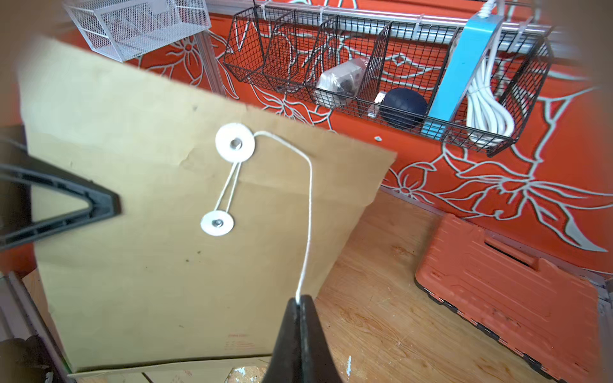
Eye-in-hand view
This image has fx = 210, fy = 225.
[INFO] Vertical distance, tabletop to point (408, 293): 0 cm.
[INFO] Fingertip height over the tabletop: 39 cm.
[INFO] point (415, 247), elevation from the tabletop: 0 cm.
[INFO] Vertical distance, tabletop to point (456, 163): 13 cm.
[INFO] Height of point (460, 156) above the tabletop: 15 cm.
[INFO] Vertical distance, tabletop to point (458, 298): 6 cm.
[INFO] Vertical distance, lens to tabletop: 50 cm.
